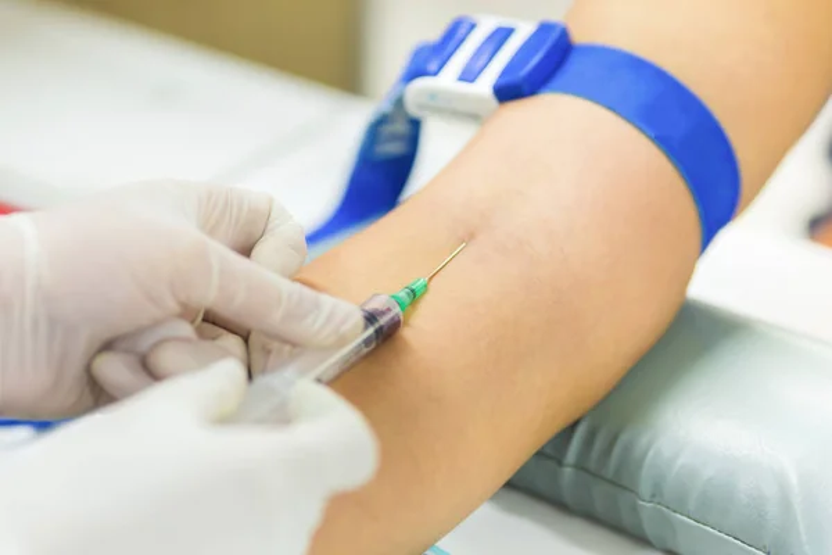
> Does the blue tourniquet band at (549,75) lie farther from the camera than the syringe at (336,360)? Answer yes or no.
Yes
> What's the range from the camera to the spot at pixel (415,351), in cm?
49.3 cm from the camera.
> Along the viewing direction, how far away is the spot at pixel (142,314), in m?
Maybe 0.439 m.
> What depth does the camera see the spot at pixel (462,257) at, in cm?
Close to 52.3 cm.
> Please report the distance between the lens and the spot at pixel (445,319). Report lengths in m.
The camera is 0.503 m from the spot at pixel (445,319).
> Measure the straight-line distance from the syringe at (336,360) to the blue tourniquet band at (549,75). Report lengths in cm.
Estimated: 17.4 cm.
